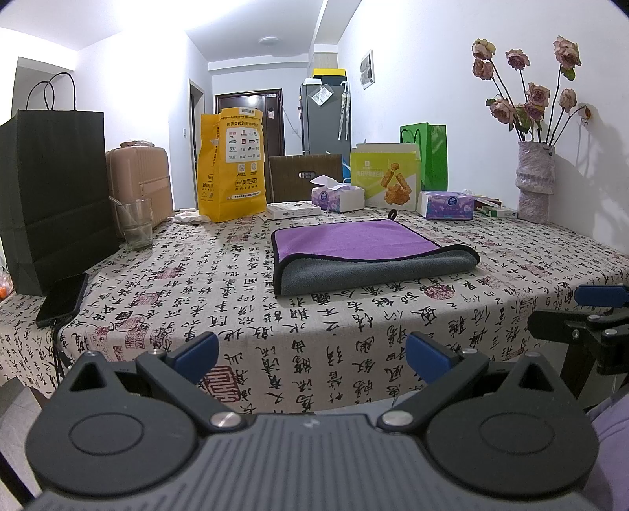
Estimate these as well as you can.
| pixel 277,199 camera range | 61.3 in |
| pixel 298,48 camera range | 147.9 in |
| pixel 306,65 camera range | 165.6 in |
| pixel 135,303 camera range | 13.3 in |
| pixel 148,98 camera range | 95.1 in |
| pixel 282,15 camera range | 103.1 in |
